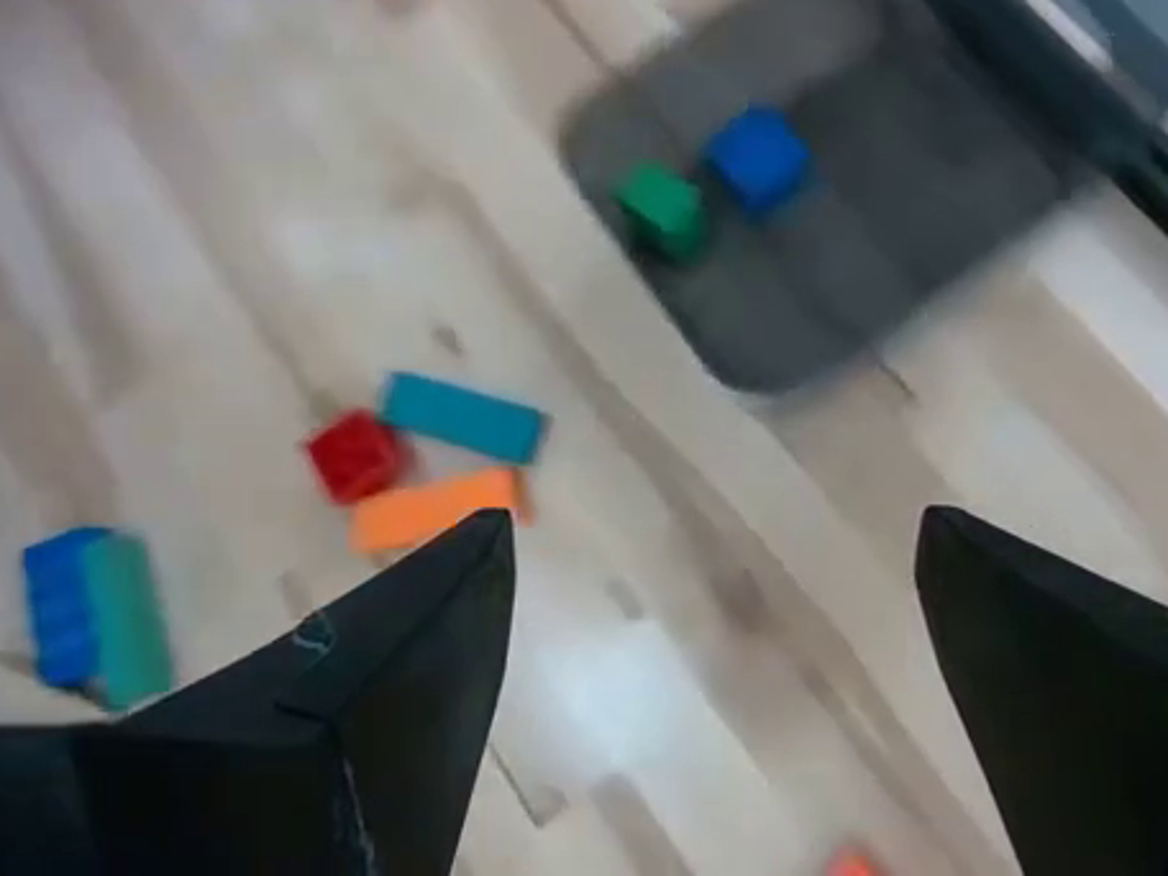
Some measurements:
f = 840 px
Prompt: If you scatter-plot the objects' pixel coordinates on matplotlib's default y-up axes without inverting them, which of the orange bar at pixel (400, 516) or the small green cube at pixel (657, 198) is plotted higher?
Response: the orange bar

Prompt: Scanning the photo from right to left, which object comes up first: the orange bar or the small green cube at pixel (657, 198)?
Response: the small green cube

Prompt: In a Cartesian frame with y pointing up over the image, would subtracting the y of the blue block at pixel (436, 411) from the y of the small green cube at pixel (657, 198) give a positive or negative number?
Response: positive

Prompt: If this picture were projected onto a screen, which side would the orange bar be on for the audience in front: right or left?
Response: left

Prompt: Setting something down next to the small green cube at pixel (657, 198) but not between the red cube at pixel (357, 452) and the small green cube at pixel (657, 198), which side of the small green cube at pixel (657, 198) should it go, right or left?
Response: right

